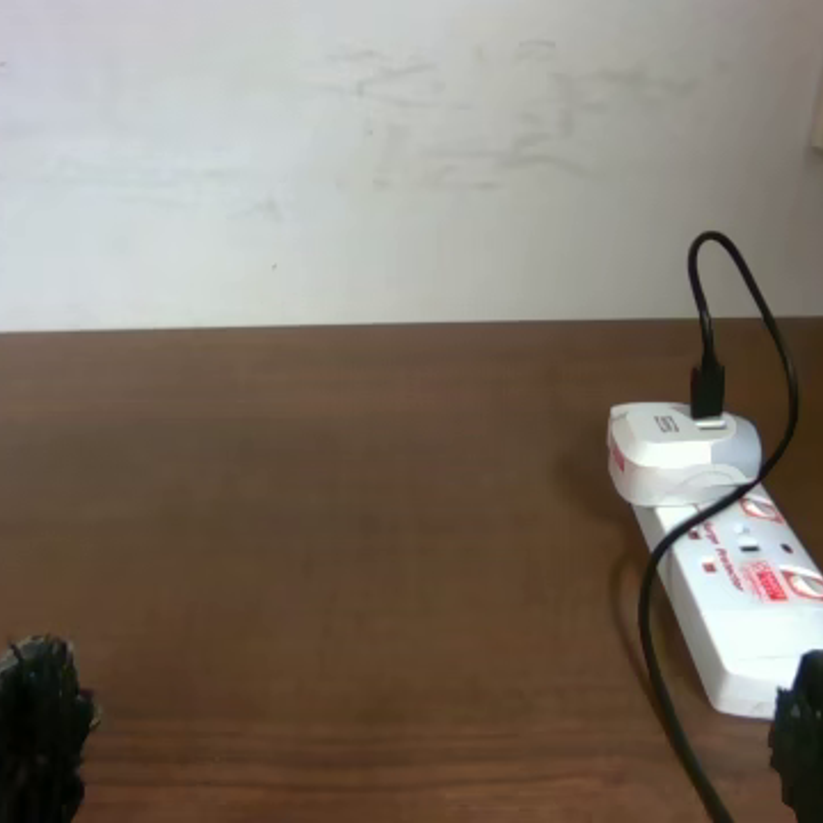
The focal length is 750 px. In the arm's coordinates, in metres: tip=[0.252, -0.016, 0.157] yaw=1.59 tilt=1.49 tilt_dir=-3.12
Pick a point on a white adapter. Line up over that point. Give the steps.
White adapter: at (757, 606)
Going straight down, the gripper lands: below the picture
Offset right in the picture ≈ 0.128 m
Offset up in the picture ≈ 0.160 m
Picture right, in the arm's axes = (cos(yaw), sin(yaw)) = (cos(1.59), sin(1.59)) = (-0.019, 1.000)
Picture up, in the arm's axes = (-sin(yaw), cos(yaw)) = (-1.000, -0.019)
Move = offset right · picture right + offset up · picture up = 0.128 · (-0.019, 1.000) + 0.160 · (-1.000, -0.019) = (-0.162, 0.125) m
Target = tip + move = (0.252, -0.016) + (-0.162, 0.125) = (0.090, 0.109) m
Distance to move = √((-0.162)² + 0.125²) = 0.205 m
Lined up to begin with (within 0.02 m)? 0.205 ≥ 0.02, so no
